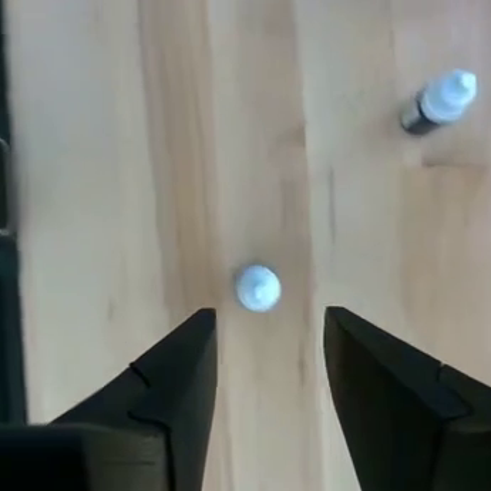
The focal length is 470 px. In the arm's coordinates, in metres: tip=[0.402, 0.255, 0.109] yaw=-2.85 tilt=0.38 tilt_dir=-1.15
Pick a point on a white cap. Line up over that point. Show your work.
White cap: at (255, 289)
Where the gripper would land: (271, 299)
Error right in the image ≈ -0.006 m
Error up in the image ≈ 0.005 m
Image right, in the arm's axes = (cos(yaw), sin(yaw)) = (cos(-2.85), sin(-2.85)) = (-0.958, -0.287)
Image up, in the arm's axes = (-sin(yaw), cos(yaw)) = (0.287, -0.958)
Move = error right × image right + error up × image up = -0.006 × (-0.958, -0.287) + 0.005 × (0.287, -0.958) = (0.007, -0.003) m
New position = tip + move = (0.402, 0.255) + (0.007, -0.003) = (0.409, 0.252) m
Length of the move = √(0.007² + (-0.003)²) = 0.008 m
Lined up already (within 0.02 m)? 0.008 < 0.02, so yes
